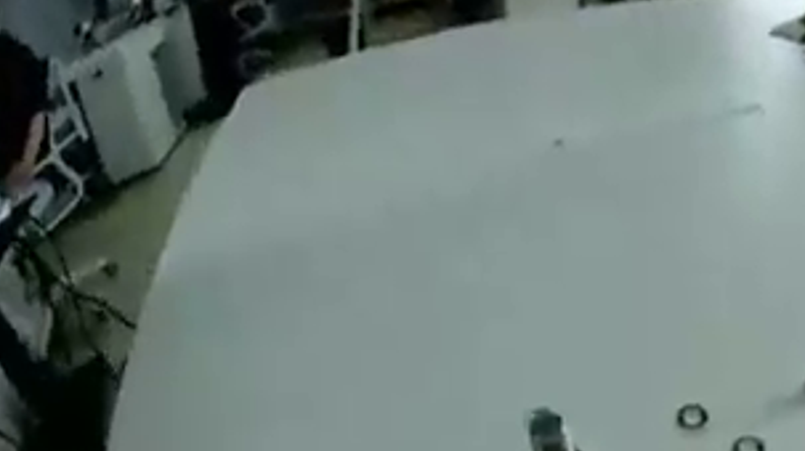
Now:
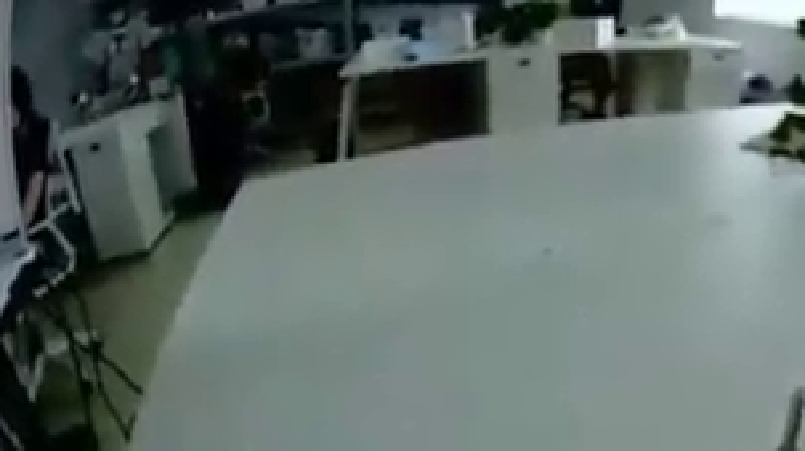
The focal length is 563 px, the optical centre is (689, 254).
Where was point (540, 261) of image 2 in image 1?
[553, 159]
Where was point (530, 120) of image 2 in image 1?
[547, 4]
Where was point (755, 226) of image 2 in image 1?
[785, 122]
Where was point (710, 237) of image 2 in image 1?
[736, 132]
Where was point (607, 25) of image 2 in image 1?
out of view
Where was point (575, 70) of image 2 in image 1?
out of view
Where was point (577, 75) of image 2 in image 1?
out of view
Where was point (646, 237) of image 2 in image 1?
[668, 131]
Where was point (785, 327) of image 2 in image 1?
out of view
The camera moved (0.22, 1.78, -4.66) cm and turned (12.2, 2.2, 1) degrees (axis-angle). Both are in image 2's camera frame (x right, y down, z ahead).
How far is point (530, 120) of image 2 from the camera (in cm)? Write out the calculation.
In image 1: (547, 4)
Lens distortion: too large to triangulate
Depth by eye ≈ 293.9 cm
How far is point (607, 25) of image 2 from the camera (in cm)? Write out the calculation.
In image 1: out of view, so can't triangulate
Depth by eye ≈ 306.1 cm
